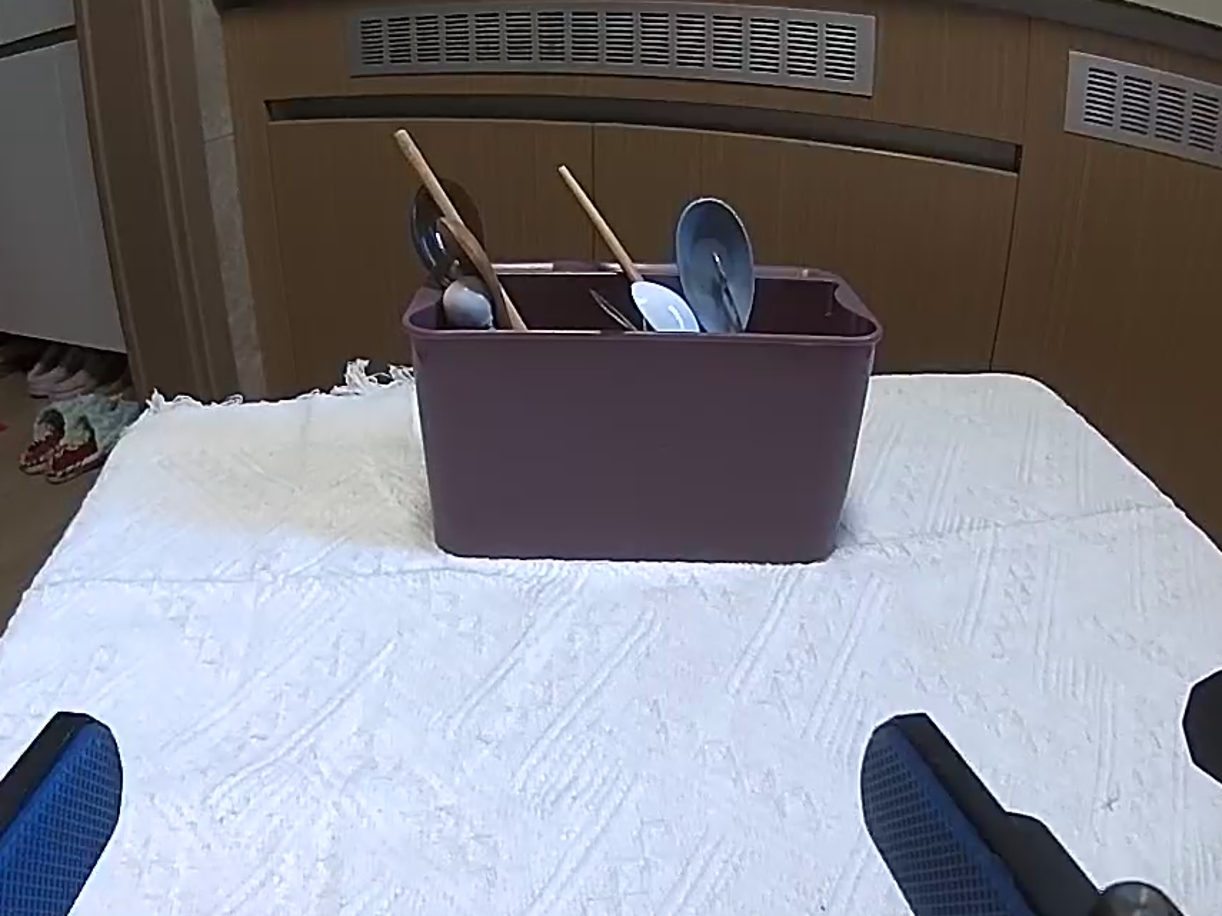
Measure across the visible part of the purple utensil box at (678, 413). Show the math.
Real size: about 18.0 cm
Endpoints: (419, 410), (861, 416)
Size in pixels = sqrt((861 - 419)^2 + (416 - 410)^2) = 442 px
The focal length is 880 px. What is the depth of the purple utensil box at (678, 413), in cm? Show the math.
Distance = focal length * real size / size in pixels = 880 * 18.0 / 442 = 35.8 cm
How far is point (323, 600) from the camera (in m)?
0.359
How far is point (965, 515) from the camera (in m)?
0.391
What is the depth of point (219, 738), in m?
0.292
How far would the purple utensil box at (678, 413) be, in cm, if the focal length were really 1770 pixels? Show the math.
Distance = focal length * real size / size in pixels = 1770 * 18.0 / 442 = 72.1 cm
